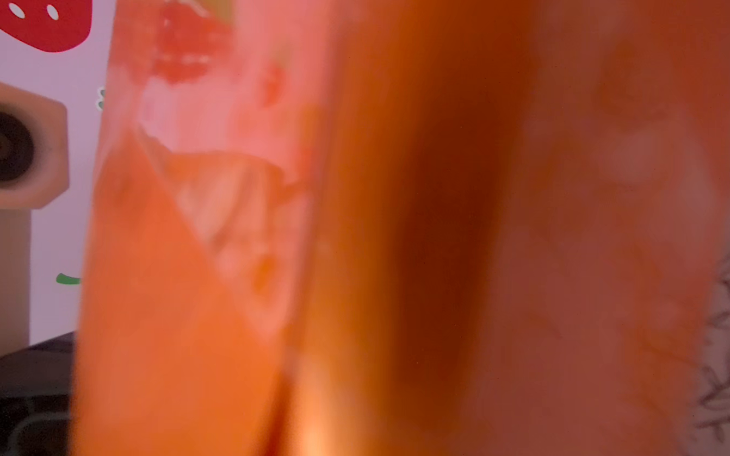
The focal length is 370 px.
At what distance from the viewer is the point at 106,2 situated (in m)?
0.54

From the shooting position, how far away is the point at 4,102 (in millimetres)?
111

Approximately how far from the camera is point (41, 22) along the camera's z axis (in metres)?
0.51

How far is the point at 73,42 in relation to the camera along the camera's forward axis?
530 millimetres

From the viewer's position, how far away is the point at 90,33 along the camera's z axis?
21.16 inches
